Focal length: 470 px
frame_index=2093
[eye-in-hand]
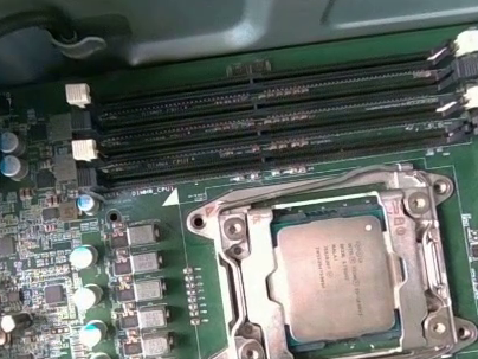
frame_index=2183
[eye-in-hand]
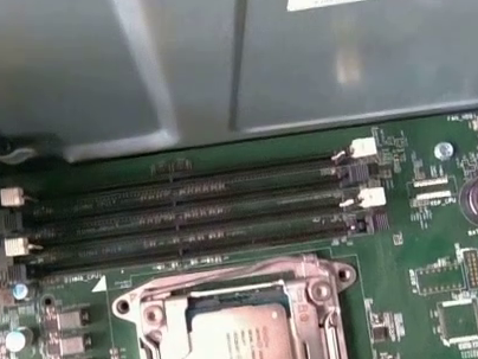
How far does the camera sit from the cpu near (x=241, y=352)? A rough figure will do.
0.18 m
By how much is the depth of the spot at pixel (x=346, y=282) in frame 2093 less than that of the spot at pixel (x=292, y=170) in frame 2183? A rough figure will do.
0.03 m
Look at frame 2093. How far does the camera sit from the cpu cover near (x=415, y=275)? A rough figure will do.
0.17 m
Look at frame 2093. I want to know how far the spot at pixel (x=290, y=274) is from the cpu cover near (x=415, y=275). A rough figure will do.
0.05 m
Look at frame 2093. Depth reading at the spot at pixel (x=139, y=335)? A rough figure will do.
0.17 m
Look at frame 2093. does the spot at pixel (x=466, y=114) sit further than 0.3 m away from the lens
no
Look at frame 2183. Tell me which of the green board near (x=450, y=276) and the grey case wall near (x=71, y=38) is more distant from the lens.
the green board
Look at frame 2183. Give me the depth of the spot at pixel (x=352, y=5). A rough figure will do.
0.11 m
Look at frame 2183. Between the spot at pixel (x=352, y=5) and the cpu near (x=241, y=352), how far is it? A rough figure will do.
0.13 m
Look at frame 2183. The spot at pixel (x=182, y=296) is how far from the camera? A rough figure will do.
0.19 m
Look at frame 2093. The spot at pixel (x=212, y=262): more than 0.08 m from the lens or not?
yes
